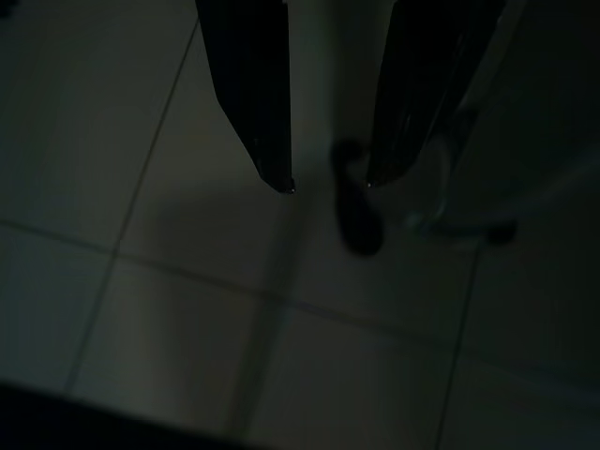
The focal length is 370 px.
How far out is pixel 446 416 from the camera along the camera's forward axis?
58.1 cm

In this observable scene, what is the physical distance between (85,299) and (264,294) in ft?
0.944

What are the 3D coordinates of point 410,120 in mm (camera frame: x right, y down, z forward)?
(23, -23, 77)

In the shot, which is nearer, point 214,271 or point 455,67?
point 455,67

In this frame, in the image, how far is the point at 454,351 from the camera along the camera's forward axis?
59.4cm

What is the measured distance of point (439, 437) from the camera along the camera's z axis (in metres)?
0.576

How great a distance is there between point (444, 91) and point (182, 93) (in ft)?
2.135

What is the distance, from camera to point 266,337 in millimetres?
589

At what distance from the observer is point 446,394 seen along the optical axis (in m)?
0.585

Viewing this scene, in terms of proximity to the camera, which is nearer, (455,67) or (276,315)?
(455,67)

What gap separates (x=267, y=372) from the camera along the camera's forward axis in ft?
1.907

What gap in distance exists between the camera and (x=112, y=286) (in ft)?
1.952

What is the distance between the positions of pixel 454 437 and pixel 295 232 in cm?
40.4

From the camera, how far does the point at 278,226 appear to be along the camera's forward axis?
61.1 centimetres

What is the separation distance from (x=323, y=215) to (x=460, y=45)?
549 millimetres

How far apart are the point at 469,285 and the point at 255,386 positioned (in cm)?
37.6

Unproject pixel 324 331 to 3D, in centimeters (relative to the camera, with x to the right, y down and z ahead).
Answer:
(3.9, 15.8, 59.1)

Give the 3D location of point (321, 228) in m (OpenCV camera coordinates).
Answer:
(0.034, -0.005, 0.610)

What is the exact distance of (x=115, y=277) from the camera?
1.960 feet

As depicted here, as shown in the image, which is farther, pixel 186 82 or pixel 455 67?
pixel 186 82

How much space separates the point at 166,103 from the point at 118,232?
232 mm
